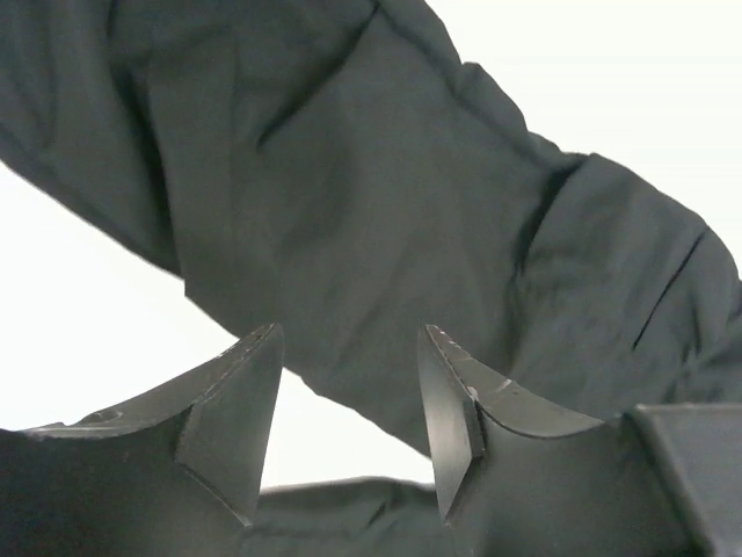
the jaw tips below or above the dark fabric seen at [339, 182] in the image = below
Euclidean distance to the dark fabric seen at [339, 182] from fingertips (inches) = 4.8
